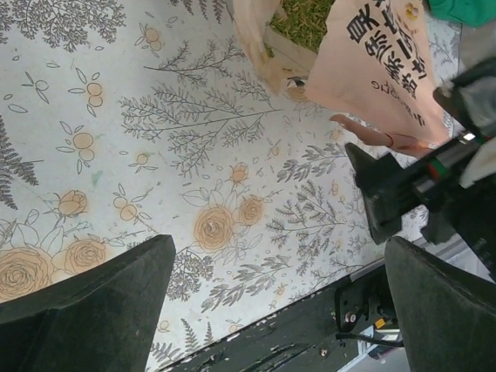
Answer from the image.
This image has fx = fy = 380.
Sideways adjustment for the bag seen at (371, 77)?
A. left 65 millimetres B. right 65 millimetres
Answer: B. right 65 millimetres
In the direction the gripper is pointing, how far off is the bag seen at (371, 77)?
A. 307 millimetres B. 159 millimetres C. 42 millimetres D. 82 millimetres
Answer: B. 159 millimetres
